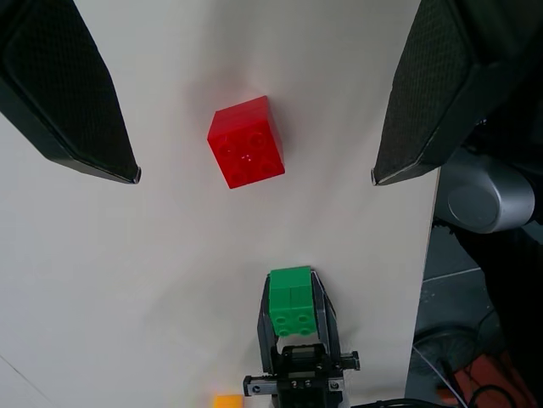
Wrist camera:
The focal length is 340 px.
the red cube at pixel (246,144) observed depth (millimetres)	155
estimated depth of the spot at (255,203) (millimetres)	222
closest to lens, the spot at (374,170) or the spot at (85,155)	spot at (85,155)
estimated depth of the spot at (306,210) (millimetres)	228
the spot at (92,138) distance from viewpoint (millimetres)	77
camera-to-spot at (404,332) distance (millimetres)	315
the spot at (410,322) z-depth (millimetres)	307
